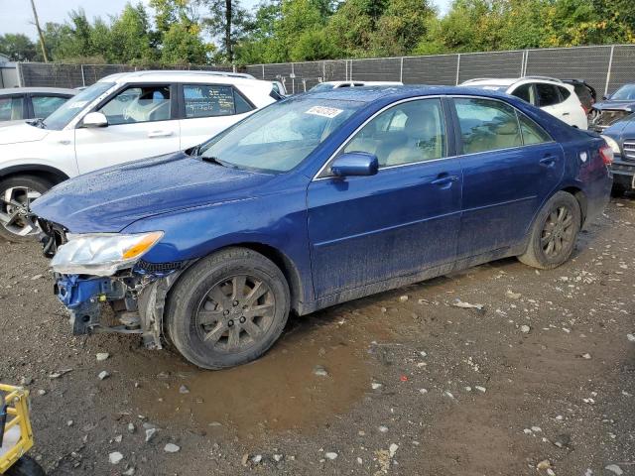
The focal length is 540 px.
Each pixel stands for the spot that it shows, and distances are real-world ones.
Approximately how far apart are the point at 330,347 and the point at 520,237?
2165 mm

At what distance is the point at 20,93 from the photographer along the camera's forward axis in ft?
27.8

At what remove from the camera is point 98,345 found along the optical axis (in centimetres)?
369

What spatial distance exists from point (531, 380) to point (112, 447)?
2.45 metres

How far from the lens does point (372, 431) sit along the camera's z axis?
2.86 metres

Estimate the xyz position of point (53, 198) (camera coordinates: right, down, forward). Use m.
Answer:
(-1.76, -0.26, 3.59)

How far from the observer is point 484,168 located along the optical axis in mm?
4305

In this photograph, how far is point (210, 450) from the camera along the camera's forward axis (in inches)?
106

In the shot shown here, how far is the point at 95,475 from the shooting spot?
253 cm

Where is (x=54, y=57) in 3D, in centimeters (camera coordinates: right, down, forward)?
(-3057, -2102, 6269)

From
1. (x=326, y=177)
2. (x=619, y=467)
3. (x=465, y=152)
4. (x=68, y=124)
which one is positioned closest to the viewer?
(x=619, y=467)

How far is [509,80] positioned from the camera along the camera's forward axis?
10.7 metres

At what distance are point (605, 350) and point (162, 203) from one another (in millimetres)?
3113

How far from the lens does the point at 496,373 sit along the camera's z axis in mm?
3430

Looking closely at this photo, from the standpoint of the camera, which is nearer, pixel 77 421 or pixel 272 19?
pixel 77 421

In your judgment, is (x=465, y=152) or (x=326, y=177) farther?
(x=465, y=152)

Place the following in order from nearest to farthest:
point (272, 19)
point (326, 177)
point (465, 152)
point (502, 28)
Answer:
point (326, 177) → point (465, 152) → point (502, 28) → point (272, 19)

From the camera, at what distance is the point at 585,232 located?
649cm

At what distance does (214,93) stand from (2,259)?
3186 mm

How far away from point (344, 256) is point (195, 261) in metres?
1.04

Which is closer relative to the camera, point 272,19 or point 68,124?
point 68,124

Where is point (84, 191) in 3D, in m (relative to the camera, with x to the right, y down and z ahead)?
(-1.53, -0.30, 3.56)

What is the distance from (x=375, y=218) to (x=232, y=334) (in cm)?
124
